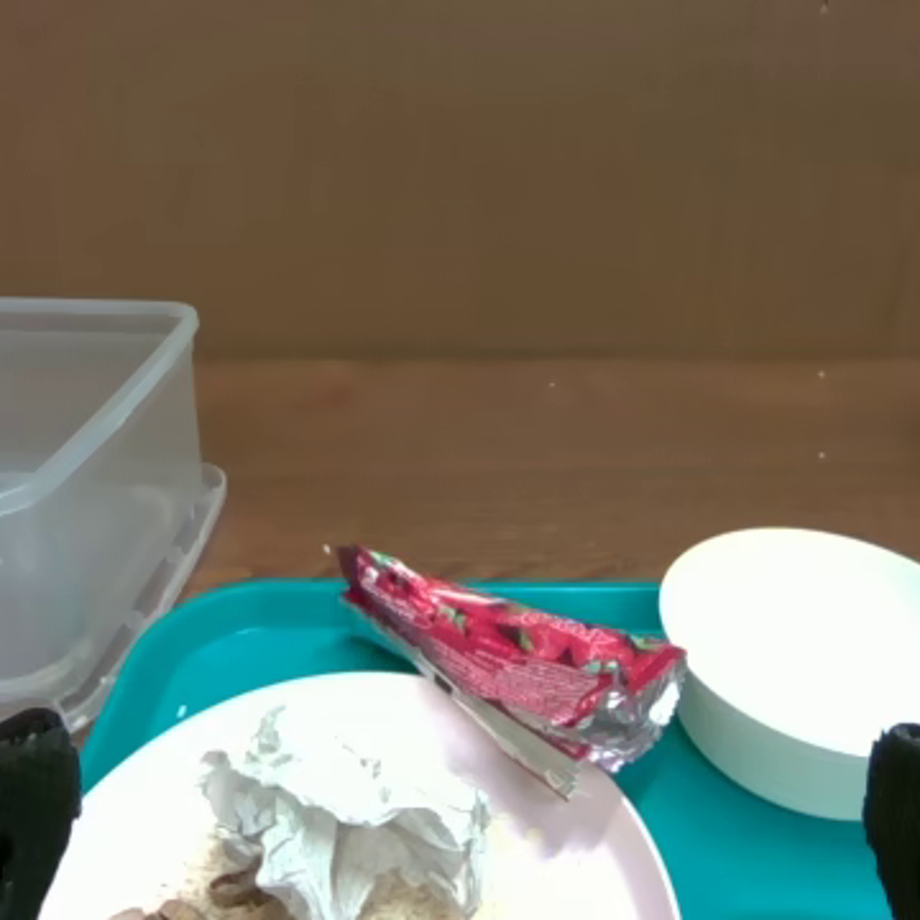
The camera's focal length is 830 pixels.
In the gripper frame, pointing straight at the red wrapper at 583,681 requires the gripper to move down.
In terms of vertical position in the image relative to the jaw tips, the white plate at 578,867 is further down.
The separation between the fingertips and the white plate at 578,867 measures 18 centimetres.
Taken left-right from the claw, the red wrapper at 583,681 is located 3 centimetres right.
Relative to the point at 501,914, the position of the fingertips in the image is higher.
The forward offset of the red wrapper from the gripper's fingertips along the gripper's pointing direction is 13 centimetres.
